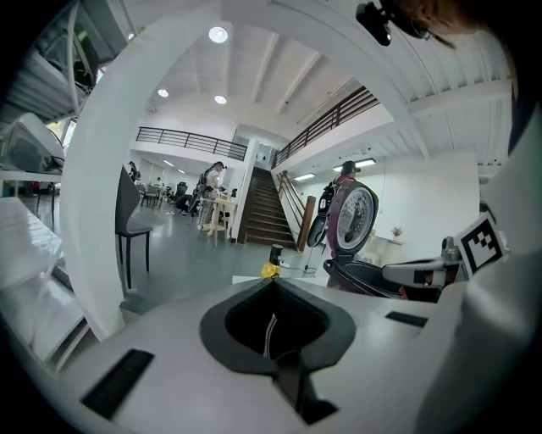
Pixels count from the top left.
I'm wondering how far the surface at <274, 141> is from the surface at <356, 263>. In feet, please.
21.7
What is the direct line distance between the surface at <211, 133> and the surface at <258, 247> in feet?
18.0
Compute the norm of the vector from the surface at <312, 177> to the surface at <373, 145>. In feet, please.
8.3
what is distance of the surface at <211, 133> to the camera
In feet, please.
15.8
Is the surface at <356, 263> nearer to the point the photo was taken from than the surface at <312, 177>?
Yes
Which object, the surface at <274, 141> or the surface at <258, 247>, has more distance to the camera?
surface at <274, 141>
i need the depth for the surface at <297, 266>
In feet, please.
6.4
Checking: how far is the surface at <373, 145> from my camera right now in feet?
6.7
